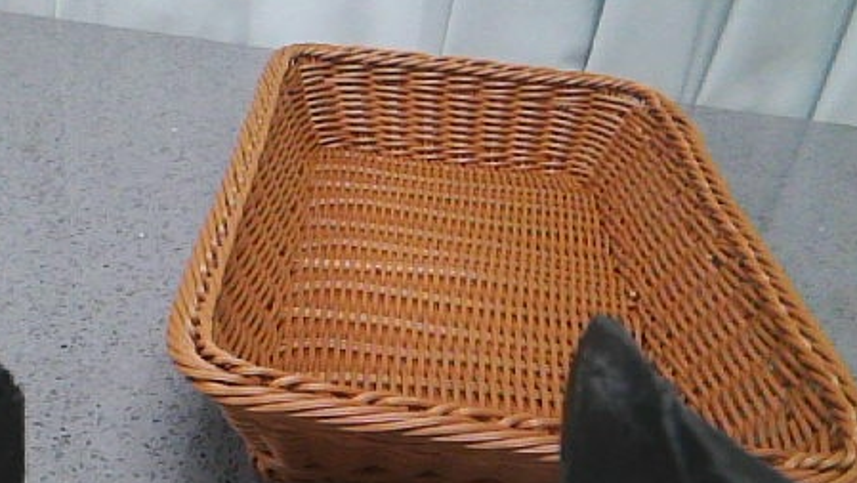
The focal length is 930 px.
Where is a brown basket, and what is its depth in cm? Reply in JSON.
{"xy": [506, 275], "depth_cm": 48.1}
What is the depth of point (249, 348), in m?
0.37
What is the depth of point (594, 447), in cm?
10.2
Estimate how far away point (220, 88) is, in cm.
68.6
